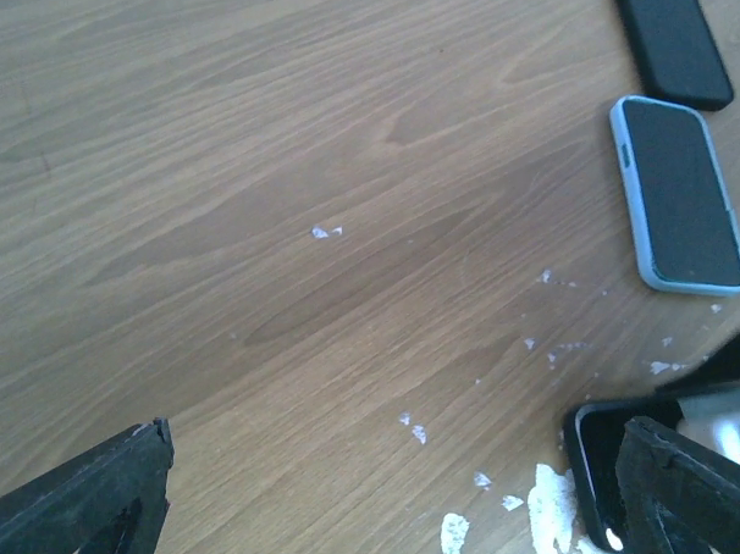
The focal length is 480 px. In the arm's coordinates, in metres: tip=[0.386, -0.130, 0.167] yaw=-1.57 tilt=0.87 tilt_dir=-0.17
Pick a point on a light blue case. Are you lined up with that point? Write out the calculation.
Light blue case: at (650, 275)
Spot straight below the gripper: (335, 474)
Error right in the picture: about 0.194 m
Error up in the picture: about 0.114 m
Picture right, in the arm's axes = (cos(yaw), sin(yaw)) = (cos(-1.57), sin(-1.57)) = (0.001, -1.000)
Picture up, in the arm's axes = (-sin(yaw), cos(yaw)) = (1.000, 0.001)
Move = error right * picture right + error up * picture up = 0.194 * (0.001, -1.000) + 0.114 * (1.000, 0.001) = (0.114, -0.194) m
Target = tip + move = (0.386, -0.130) + (0.114, -0.194) = (0.500, -0.324) m
Length of the move = sqrt(0.114^2 + (-0.194)^2) = 0.225 m
Lined up (within 0.02 m)? 0.225 >= 0.02, so no
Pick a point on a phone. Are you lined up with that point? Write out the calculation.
Phone: at (681, 216)
Spot straight below the gripper: (335, 474)
Error right in the picture: about 0.225 m
Error up in the picture: about 0.157 m
Picture right, in the arm's axes = (cos(yaw), sin(yaw)) = (cos(-1.57), sin(-1.57)) = (0.001, -1.000)
Picture up, in the arm's axes = (-sin(yaw), cos(yaw)) = (1.000, 0.001)
Move = error right * picture right + error up * picture up = 0.225 * (0.001, -1.000) + 0.157 * (1.000, 0.001) = (0.157, -0.225) m
Target = tip + move = (0.386, -0.130) + (0.157, -0.225) = (0.543, -0.355) m
Length of the move = sqrt(0.157^2 + (-0.225)^2) = 0.274 m
Lined up (within 0.02 m)? 0.274 >= 0.02, so no
